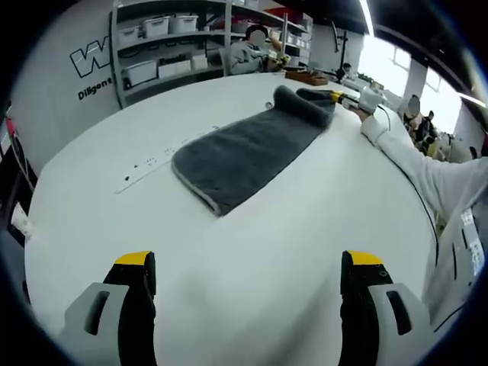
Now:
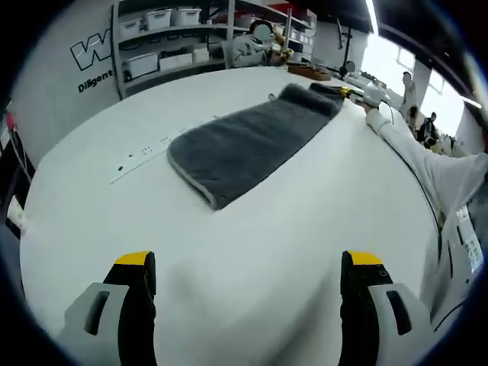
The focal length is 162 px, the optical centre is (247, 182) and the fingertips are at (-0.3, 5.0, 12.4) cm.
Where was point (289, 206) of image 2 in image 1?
[286, 212]
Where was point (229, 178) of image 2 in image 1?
[230, 187]
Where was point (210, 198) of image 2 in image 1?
[214, 206]
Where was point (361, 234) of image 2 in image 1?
[358, 240]
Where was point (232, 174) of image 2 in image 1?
[233, 184]
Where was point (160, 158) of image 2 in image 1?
[165, 168]
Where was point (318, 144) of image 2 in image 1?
[313, 152]
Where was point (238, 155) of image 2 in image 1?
[238, 165]
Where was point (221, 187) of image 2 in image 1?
[223, 196]
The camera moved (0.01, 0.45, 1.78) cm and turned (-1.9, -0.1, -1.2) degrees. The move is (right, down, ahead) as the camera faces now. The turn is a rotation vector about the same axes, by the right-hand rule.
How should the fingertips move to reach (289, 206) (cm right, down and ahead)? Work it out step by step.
Match in image 1: (286, 212)
Lens distortion: small
Without the rotation = (286, 212) rotated by (1.9, 0.1, 1.2) degrees = (286, 207)
Shift in x = 286 - 289 = -3 px, too small to triangulate
Estimated depth ≈ 19.3 cm
Right of the camera ≈ 5.2 cm
Down from the camera ≈ 2.9 cm
From the fingertips = (right, down, depth) - fingertips = (5.2, 2.9, 19.3) - (-0.3, 5.0, 12.4) = (5.5, -2.1, 6.9) cm
Would the fingertips close on that exact spot? no
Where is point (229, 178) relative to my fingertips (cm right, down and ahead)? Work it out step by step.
Match in image 1: (230, 187)
Lens distortion: small
Without the rotation = (230, 187) rotated by (1.9, 0.1, 1.2) degrees = (230, 181)
Shift in y = 181 - 178 = 3 px, too small to triangulate
Estimated depth ≈ 20.8 cm
Right of the camera = (x - centre x) × depth / focal length = (229 - 247) × 20.8 / 162 = -2.3 cm
Down from the camera = (y - centre y) × depth / focal length = (178 - 182) × 20.8 / 162 = -0.5 cm
From the fingertips = (right, down, depth) - fingertips = (-2.3, -0.5, 20.8) - (-0.3, 5.0, 12.4) = (-2.0, -5.5, 8.4) cm
Would the fingertips close on that exact spot? no
